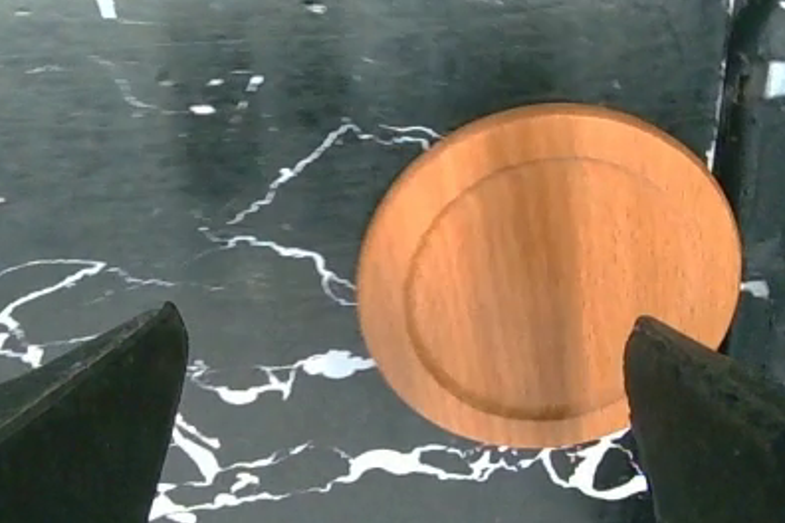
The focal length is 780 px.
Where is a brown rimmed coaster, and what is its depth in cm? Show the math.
Position in the image: (554, 224)
Endpoints: (403, 397), (683, 148)
Span in the image = sqrt((683 - 403)^2 + (397 - 148)^2) = 375 px
Physical span ≈ 8.8 cm
Distance from the camera = focal length * physical span / span in the image = 780 * 8.8 / 375 = 18.3 cm
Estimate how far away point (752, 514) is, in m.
0.091
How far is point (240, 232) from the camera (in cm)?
18.0
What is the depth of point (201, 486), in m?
0.210
